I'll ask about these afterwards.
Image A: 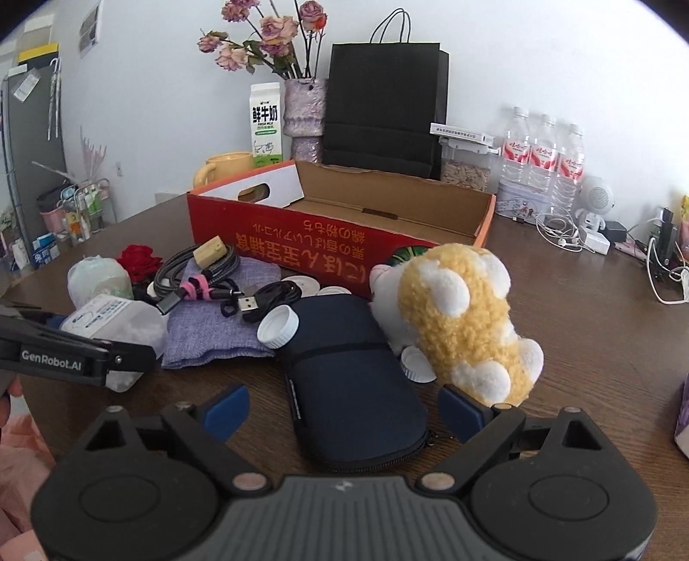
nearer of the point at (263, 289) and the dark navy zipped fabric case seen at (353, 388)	dark navy zipped fabric case seen at (353, 388)
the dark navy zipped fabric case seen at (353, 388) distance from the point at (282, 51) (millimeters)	701
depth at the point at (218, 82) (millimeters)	789
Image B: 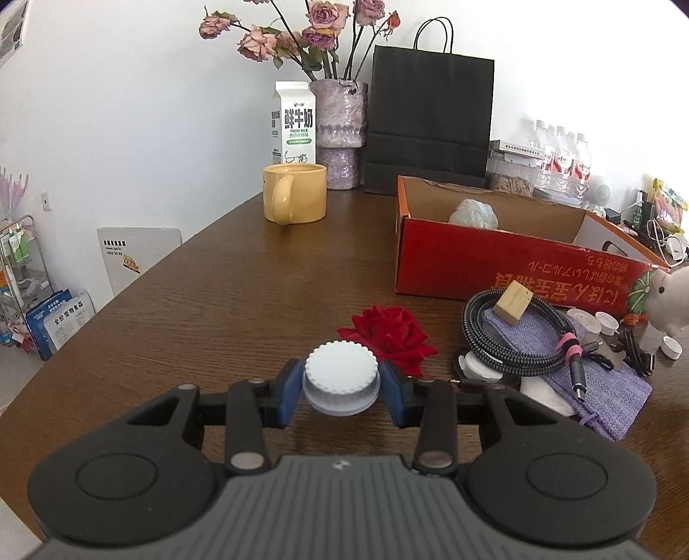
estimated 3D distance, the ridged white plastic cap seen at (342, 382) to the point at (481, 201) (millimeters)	405
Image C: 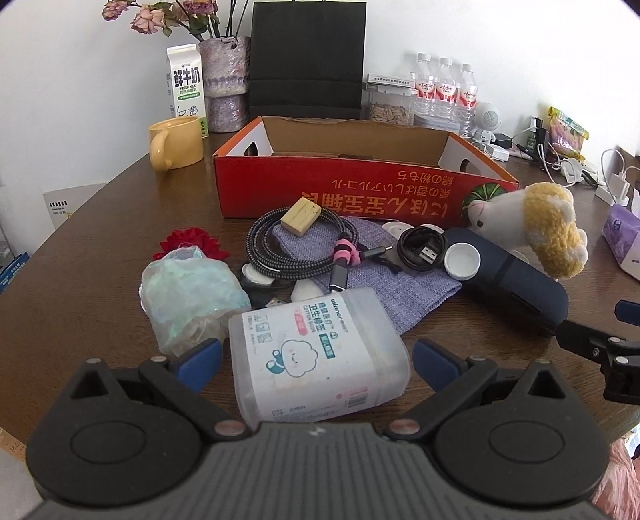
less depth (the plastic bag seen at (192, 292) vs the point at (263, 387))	point at (263, 387)
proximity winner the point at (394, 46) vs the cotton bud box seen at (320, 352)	cotton bud box seen at (320, 352)
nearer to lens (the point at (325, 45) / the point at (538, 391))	point at (538, 391)
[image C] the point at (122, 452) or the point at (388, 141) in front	point at (122, 452)
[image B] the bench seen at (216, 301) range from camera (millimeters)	266
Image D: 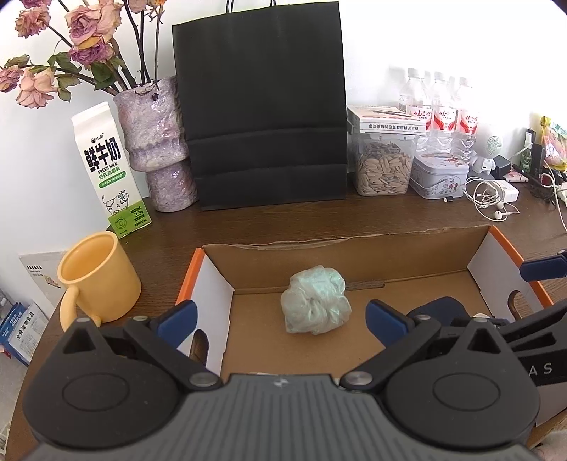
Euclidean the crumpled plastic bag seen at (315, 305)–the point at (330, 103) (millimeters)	289
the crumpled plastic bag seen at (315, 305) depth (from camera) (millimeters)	216
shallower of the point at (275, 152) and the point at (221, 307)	point at (221, 307)
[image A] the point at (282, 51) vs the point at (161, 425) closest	point at (161, 425)
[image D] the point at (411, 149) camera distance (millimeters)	386
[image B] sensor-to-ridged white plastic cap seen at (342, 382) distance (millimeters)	134
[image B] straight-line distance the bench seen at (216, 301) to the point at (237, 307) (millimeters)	23
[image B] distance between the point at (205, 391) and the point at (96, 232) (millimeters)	1175
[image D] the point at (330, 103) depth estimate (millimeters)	349
